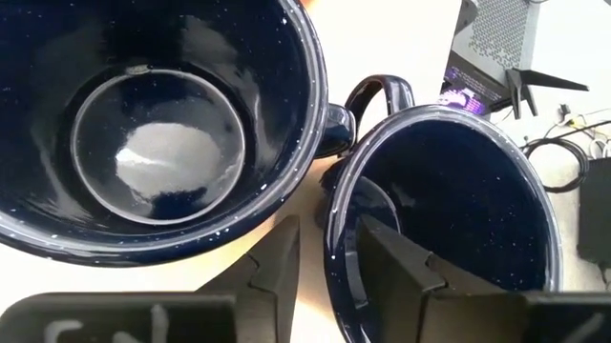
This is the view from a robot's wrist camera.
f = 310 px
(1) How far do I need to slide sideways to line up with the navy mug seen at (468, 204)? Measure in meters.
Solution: 0.066 meters to the right.
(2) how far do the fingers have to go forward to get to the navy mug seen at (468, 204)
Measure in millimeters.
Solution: About 34 millimeters.
